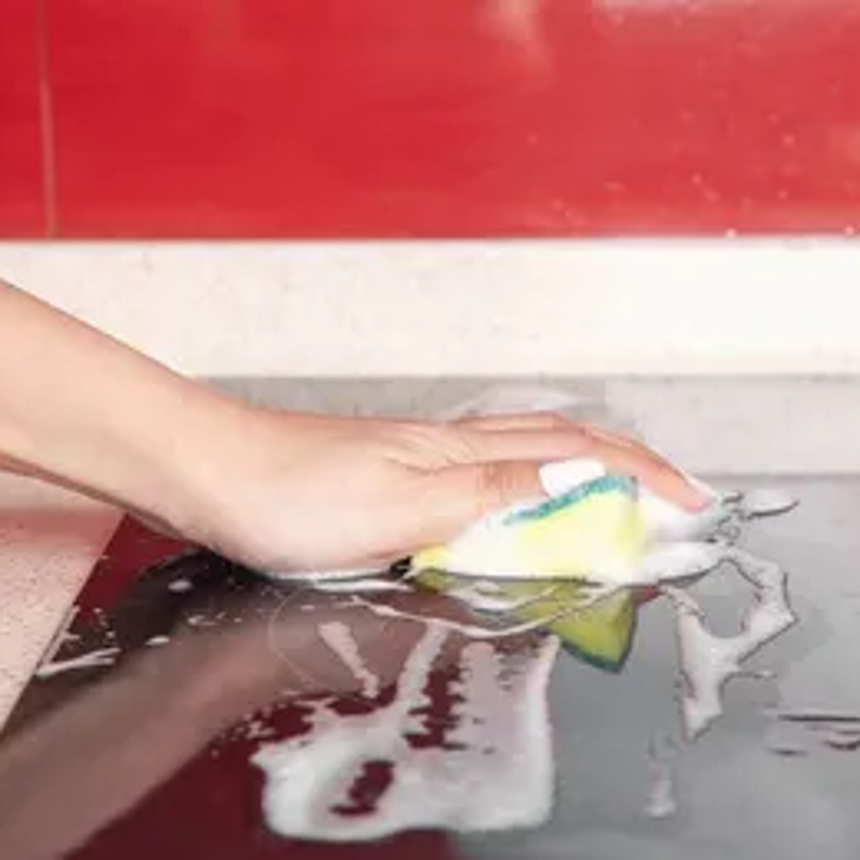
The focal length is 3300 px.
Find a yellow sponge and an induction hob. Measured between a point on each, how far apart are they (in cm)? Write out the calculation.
Yellow sponge: at (554, 537), depth ≈ 126.0 cm
Induction hob: at (689, 742), depth ≈ 105.5 cm
Gap across the image ≈ 8.0 cm
Depth gap = 126.0 − 105.5 = 20.5 cm
Straight-line distance = √(gap across the image² + depth gap²) = √(8.0² + 20.5²) = 22.0 cm
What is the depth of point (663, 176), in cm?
168.6
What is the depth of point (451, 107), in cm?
167.3
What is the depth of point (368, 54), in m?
1.663
